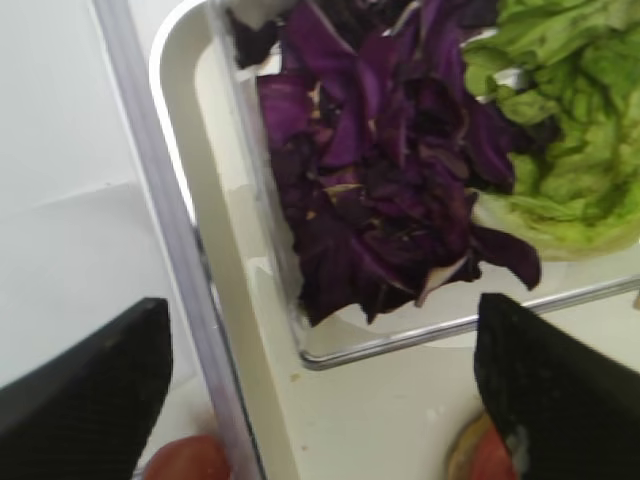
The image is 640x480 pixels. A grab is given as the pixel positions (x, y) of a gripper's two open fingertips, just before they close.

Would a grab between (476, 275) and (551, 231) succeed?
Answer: Yes

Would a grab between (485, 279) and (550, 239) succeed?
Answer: Yes

